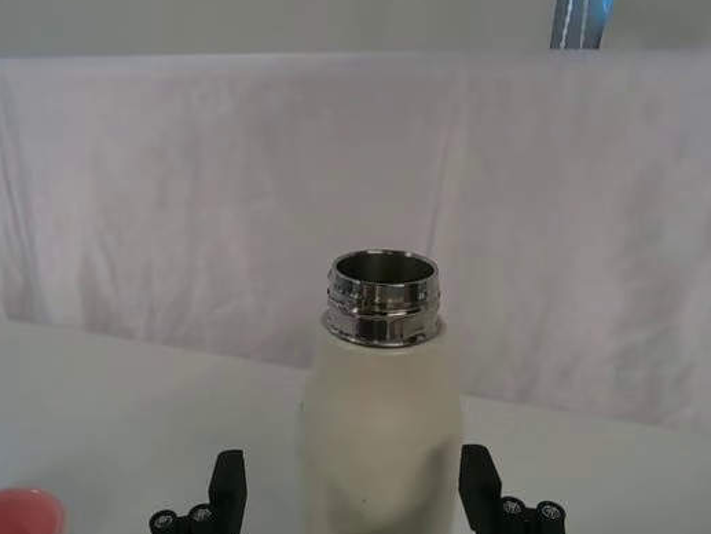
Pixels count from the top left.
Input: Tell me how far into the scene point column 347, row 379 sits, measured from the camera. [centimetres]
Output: 18.4 centimetres
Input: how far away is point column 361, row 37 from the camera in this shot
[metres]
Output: 0.721 metres
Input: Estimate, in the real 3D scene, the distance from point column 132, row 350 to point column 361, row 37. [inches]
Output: 19.2 inches
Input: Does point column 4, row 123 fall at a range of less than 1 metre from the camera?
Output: Yes
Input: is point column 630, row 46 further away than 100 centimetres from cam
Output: No
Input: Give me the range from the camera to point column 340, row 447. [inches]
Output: 7.4 inches
